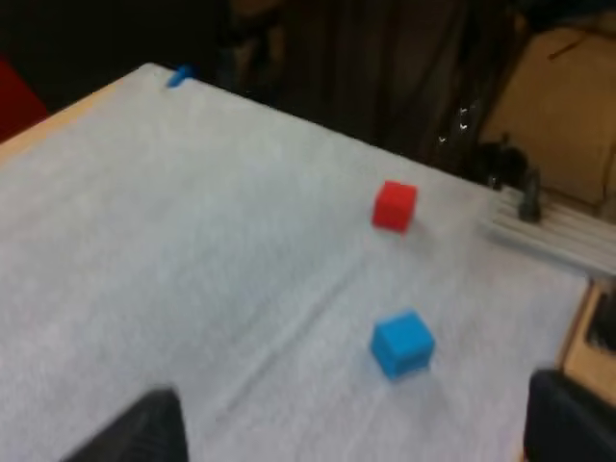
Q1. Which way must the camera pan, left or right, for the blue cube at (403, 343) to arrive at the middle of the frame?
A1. Right

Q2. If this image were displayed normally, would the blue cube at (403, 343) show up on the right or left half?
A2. Right

